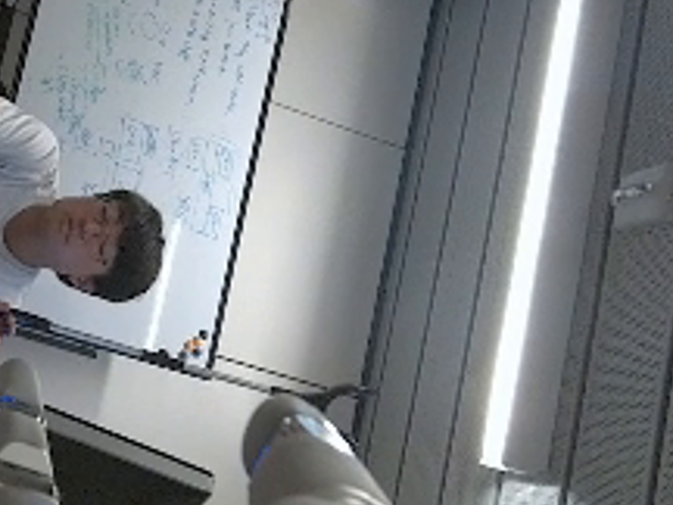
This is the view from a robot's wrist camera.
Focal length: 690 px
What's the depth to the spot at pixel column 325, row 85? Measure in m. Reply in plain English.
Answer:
Close to 2.69 m.
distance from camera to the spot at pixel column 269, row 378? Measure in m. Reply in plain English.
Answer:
Maybe 2.44 m.
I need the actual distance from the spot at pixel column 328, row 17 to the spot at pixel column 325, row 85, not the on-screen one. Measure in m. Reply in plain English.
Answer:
I'd say 0.22 m.
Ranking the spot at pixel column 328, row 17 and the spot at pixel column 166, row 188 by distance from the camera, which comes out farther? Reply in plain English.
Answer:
The spot at pixel column 328, row 17 lies farther out.
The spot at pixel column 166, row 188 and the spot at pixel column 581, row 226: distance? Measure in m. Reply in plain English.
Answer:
That's roughly 1.05 m.
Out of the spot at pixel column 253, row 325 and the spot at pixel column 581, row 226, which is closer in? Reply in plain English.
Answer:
Looks like the spot at pixel column 581, row 226.
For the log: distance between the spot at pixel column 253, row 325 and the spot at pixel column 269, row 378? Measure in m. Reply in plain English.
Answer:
My estimate is 0.18 m.
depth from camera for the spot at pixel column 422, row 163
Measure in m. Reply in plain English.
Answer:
It's 2.71 m away.
